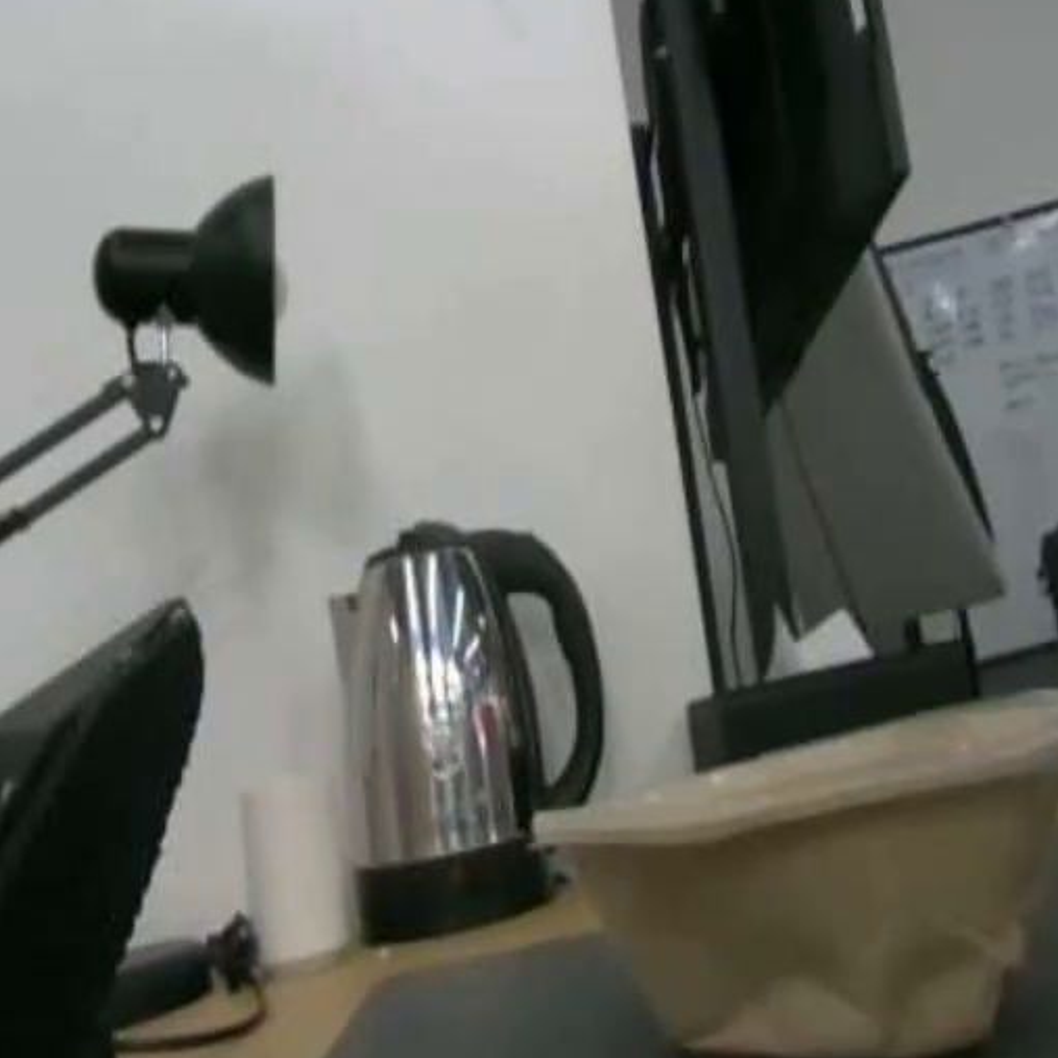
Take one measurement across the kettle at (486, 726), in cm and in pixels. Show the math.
True size ≈ 20.2 cm
Opposite edges: (347, 739), (601, 717)
Apparent size = √((601 − 347)² + (739 − 717)²) = 255 px
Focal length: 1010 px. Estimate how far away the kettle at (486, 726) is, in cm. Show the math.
Distance from the camera = focal length × true size / apparent size = 1010 × 20.2 / 255 = 80.0 cm
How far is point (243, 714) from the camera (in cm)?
90.5
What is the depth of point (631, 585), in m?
0.904
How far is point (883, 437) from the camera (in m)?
1.863
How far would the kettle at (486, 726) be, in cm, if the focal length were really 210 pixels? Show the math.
Distance from the camera = focal length × true size / apparent size = 210 × 20.2 / 255 = 16.6 cm
